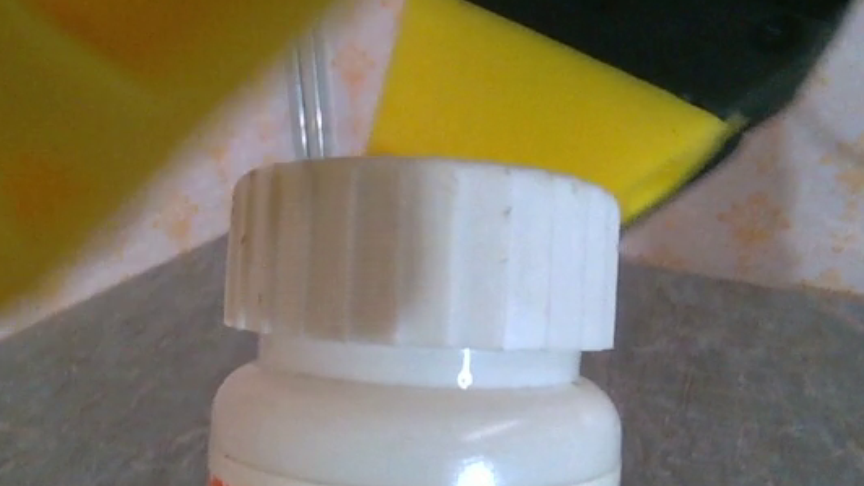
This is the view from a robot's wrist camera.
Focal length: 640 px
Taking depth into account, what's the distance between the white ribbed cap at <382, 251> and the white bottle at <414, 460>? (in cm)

1.7 centimetres.

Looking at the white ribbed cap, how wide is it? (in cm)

1.5 centimetres.

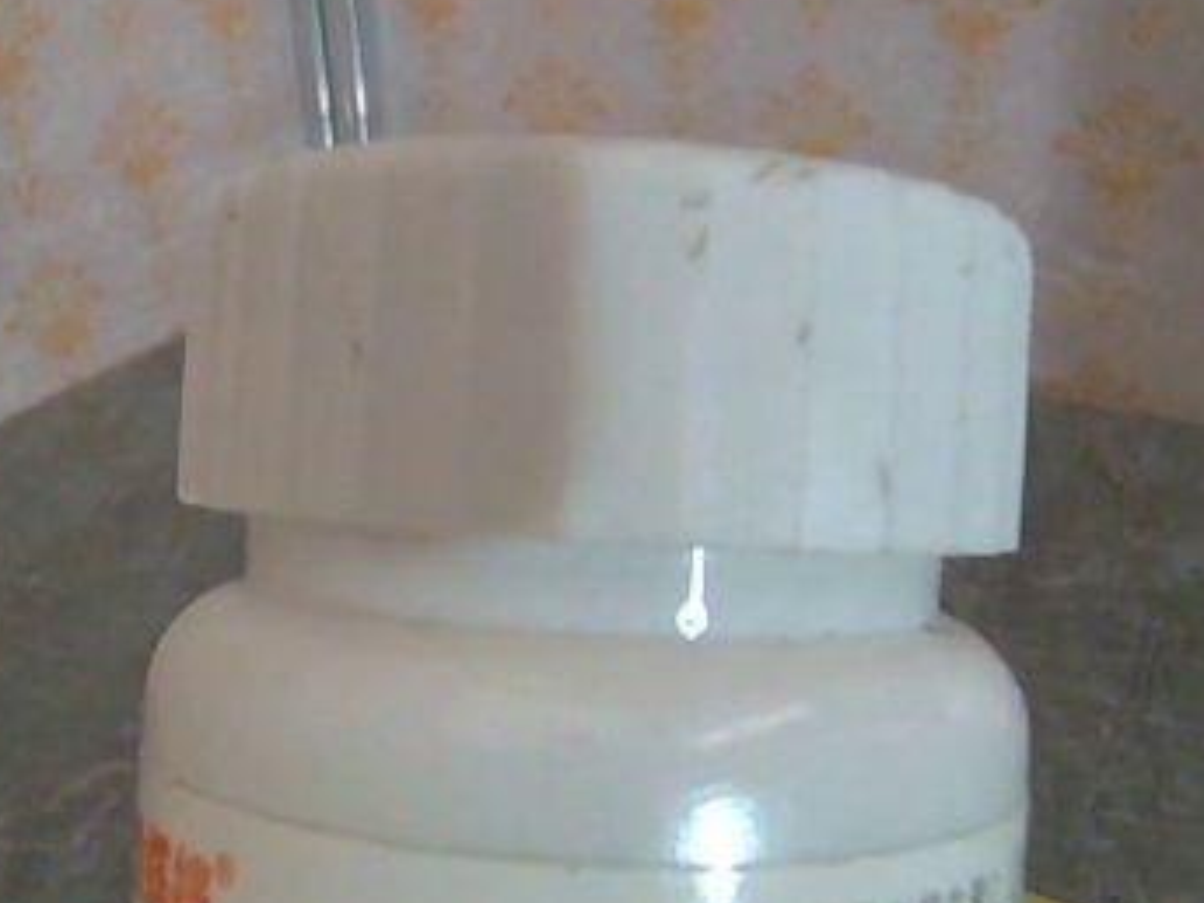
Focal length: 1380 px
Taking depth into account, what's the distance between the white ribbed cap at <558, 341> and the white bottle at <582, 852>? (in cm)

1.9 centimetres.

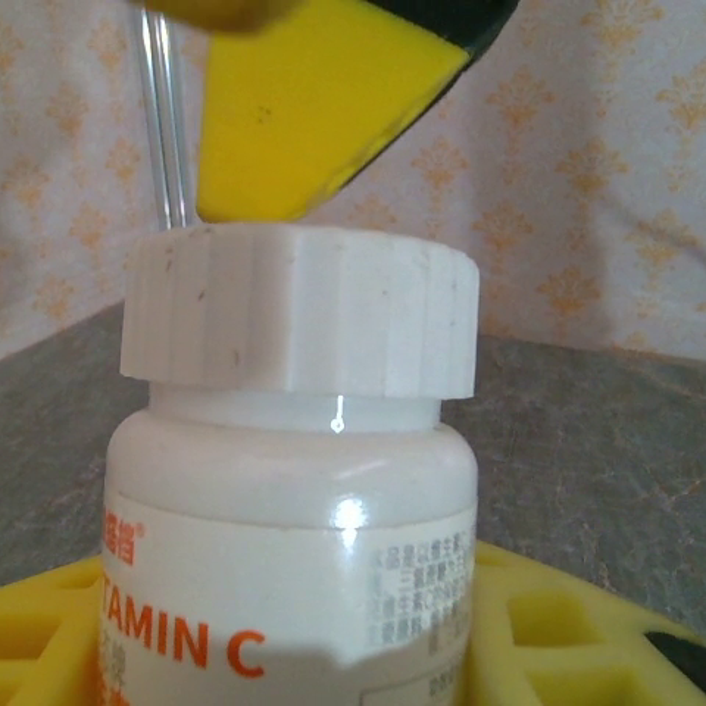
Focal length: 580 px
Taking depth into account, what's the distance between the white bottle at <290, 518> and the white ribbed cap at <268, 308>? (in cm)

1.8 centimetres.

